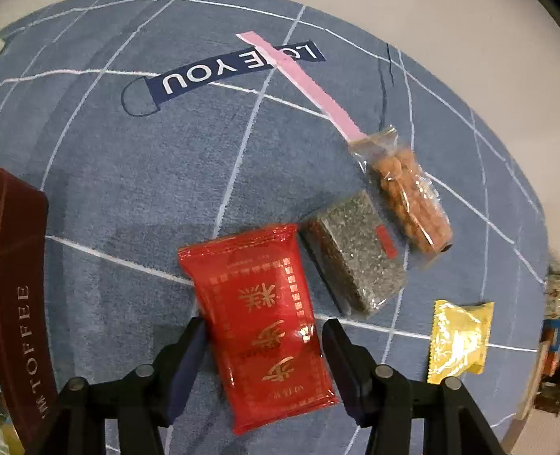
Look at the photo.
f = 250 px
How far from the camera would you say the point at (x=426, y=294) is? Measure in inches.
6.1in

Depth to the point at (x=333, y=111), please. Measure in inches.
6.3in

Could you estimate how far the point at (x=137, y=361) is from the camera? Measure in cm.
10.2cm

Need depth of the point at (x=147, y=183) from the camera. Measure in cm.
12.1cm

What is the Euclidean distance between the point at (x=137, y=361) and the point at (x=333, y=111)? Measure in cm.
19.9cm

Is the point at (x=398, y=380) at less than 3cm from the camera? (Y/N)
N

